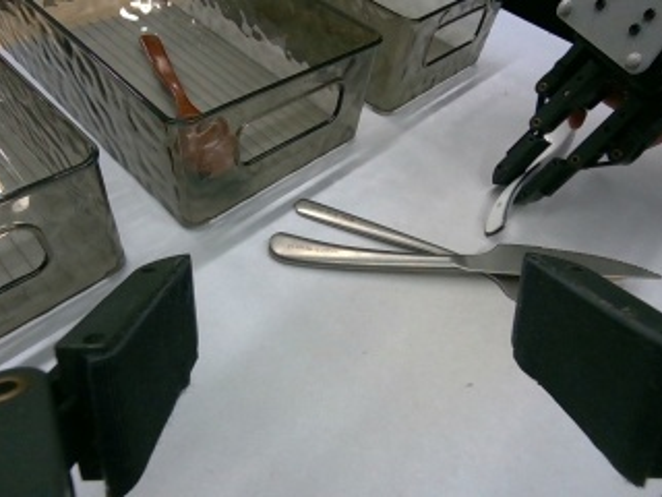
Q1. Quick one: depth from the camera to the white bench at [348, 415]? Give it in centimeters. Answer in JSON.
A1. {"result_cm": 20.9}

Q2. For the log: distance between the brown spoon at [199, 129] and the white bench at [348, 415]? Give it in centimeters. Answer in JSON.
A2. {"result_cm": 15.1}

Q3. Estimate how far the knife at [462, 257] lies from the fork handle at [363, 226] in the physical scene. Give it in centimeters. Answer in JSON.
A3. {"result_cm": 6.2}

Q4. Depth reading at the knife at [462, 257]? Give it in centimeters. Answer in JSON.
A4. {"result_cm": 26.8}

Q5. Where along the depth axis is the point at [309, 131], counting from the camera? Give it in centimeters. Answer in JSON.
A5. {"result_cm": 28.2}

